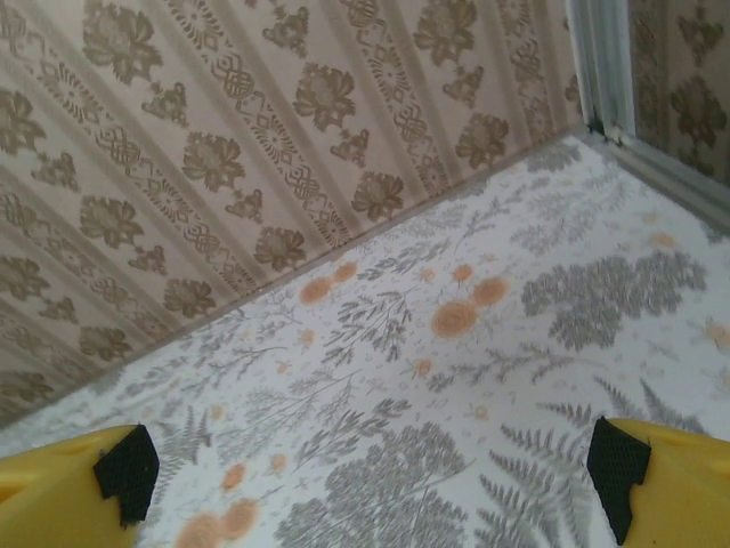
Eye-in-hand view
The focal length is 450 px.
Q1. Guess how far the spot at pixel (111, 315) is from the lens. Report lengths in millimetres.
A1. Looks like 581 millimetres.

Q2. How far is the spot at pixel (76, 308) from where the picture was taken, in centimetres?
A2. It's about 56.5 centimetres away.

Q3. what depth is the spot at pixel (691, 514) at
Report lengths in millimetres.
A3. Close to 67 millimetres.

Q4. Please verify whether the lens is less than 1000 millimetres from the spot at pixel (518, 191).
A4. yes

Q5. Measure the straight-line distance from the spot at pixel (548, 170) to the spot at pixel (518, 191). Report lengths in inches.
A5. I'd say 1.6 inches.

